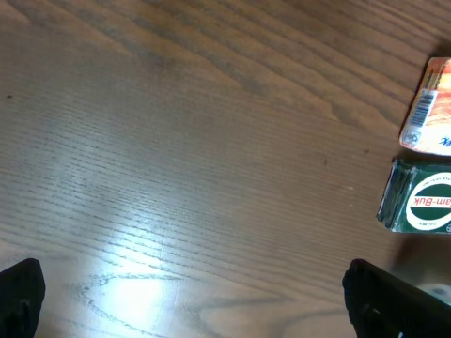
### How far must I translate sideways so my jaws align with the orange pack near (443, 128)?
Roughly 0.201 m right.

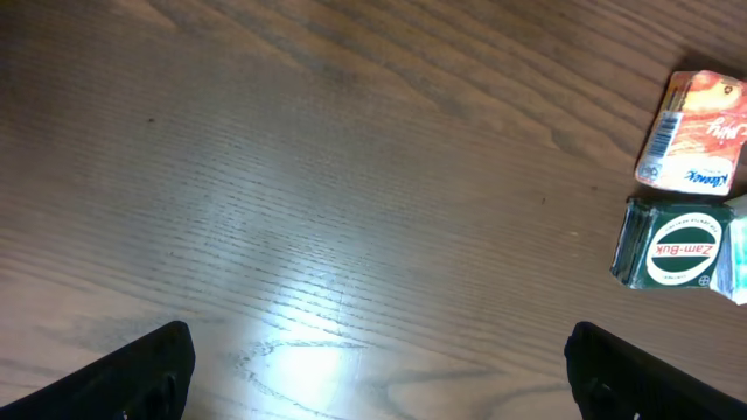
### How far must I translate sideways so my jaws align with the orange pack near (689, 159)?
Roughly 0.201 m right.

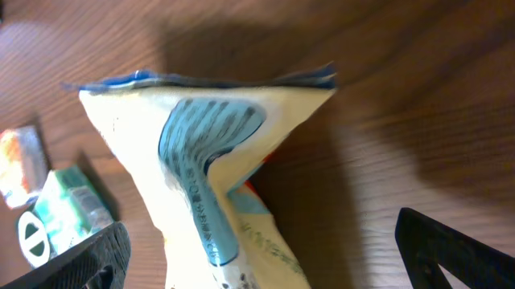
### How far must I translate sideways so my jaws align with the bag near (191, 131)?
Roughly 0.022 m left.

